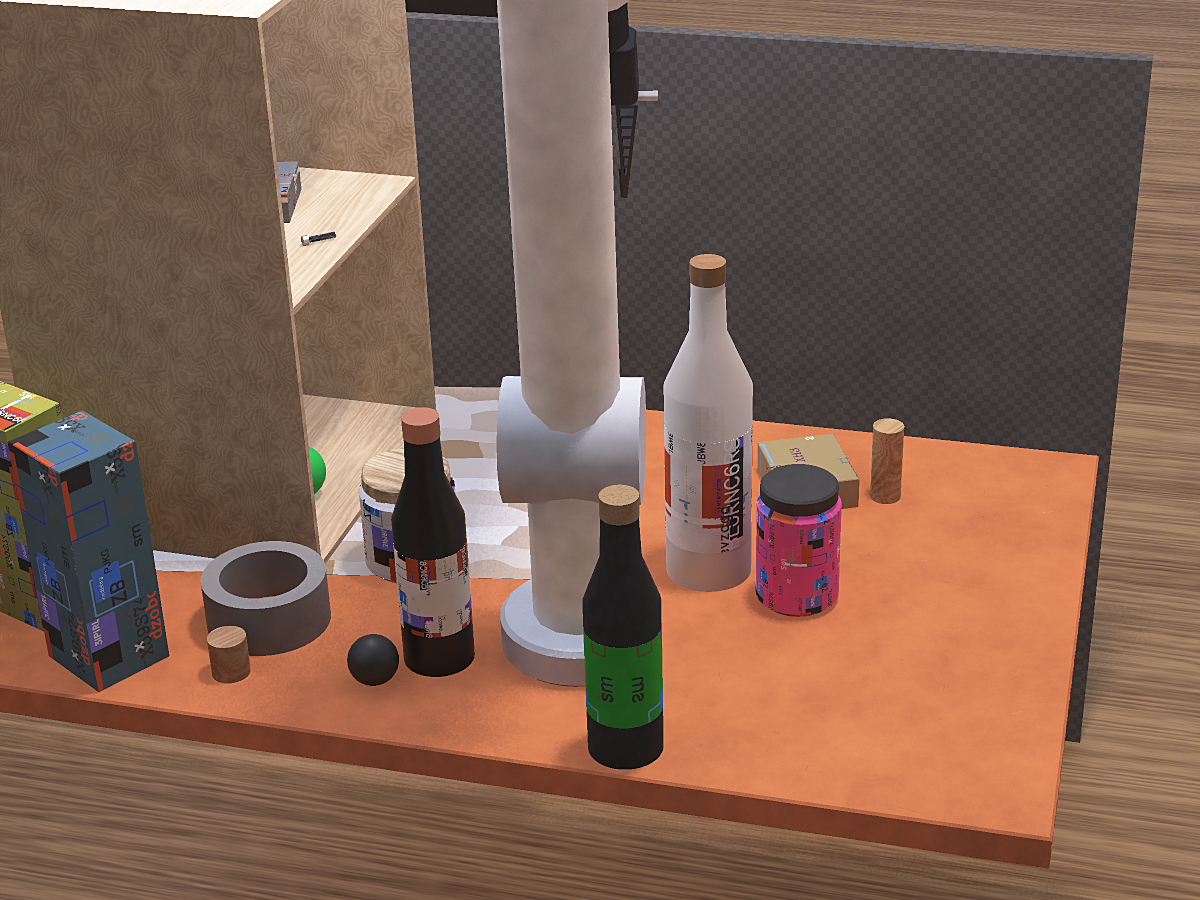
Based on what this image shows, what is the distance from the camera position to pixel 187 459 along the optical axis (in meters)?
1.863

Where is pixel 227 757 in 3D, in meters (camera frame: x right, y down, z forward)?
(-0.472, 0.389, 2.646)

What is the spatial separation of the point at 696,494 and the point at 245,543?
1.372 ft

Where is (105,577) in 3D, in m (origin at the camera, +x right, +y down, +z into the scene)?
(-0.402, 0.104, 1.698)

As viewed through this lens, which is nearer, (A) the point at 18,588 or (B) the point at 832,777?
(B) the point at 832,777

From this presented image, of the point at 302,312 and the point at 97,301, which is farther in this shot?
the point at 302,312

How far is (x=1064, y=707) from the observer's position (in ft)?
5.511

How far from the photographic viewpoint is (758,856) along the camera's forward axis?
8.048ft

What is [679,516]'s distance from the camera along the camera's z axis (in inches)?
71.43

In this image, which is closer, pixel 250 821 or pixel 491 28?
pixel 491 28

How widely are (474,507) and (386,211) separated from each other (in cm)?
28.9

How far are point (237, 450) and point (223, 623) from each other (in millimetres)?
164

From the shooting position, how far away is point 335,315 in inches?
83.16

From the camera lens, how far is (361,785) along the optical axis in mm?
2589

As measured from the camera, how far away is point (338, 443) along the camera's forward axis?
207.8 centimetres

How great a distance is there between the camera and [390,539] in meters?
1.836

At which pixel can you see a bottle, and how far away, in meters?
[708,444], 1.767 meters

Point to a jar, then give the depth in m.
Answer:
[798,540], 1.757 m

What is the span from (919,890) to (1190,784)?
1.300 ft
